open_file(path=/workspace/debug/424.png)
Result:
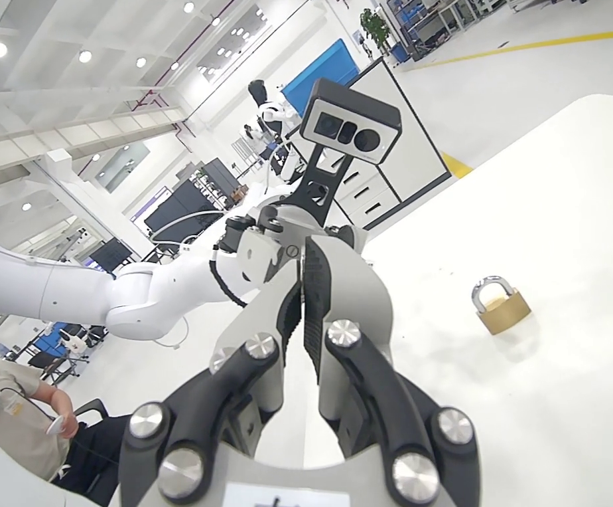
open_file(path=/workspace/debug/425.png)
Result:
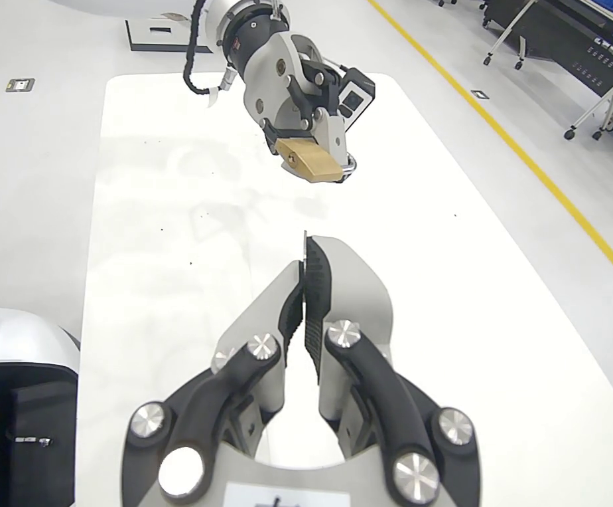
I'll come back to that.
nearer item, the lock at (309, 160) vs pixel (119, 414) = The lock at (309, 160).
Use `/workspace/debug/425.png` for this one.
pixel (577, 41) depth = 241 cm.
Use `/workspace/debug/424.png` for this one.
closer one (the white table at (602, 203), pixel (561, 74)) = The white table at (602, 203).
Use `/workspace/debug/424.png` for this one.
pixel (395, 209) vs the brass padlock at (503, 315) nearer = The brass padlock at (503, 315).
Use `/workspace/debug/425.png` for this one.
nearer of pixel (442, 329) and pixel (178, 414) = Pixel (178, 414).
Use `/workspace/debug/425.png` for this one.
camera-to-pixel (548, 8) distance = 258 cm.
